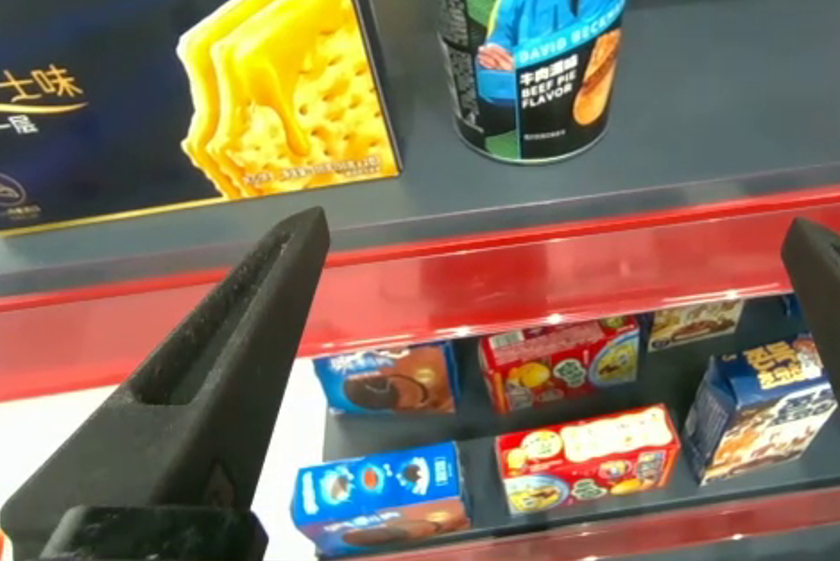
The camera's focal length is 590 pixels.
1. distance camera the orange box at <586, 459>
It's 0.461 metres away.
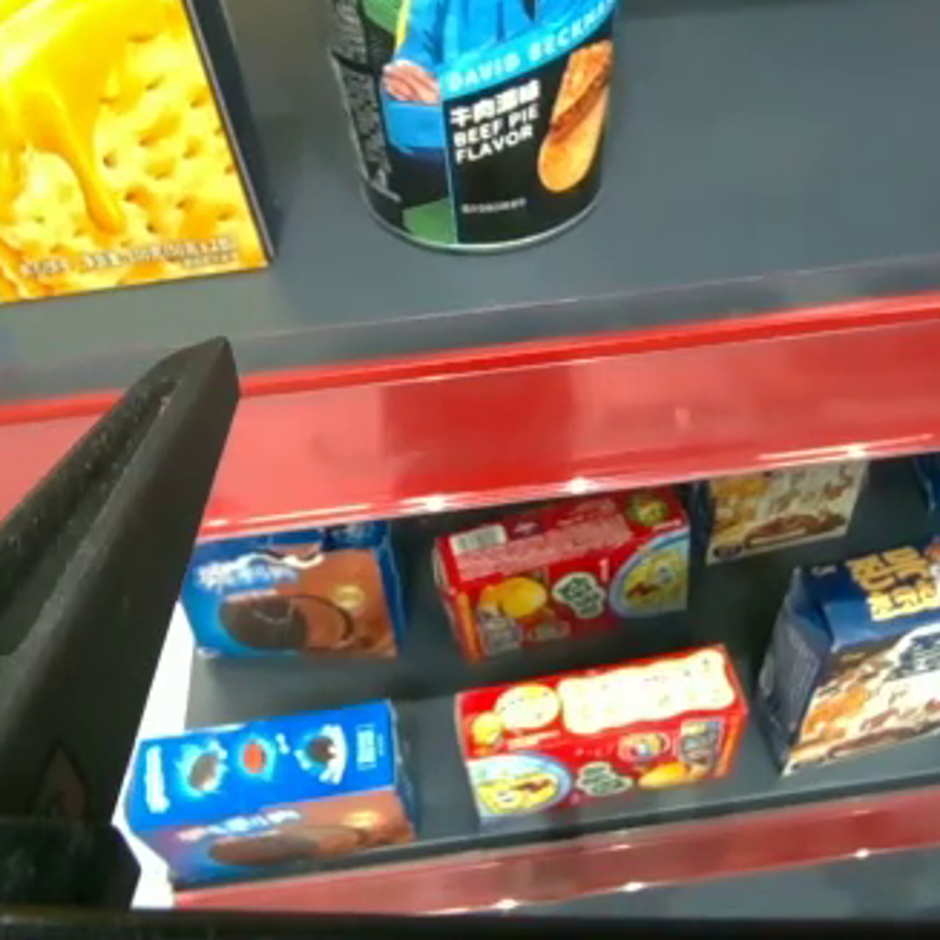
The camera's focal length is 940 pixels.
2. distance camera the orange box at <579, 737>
It's 0.466 metres away.
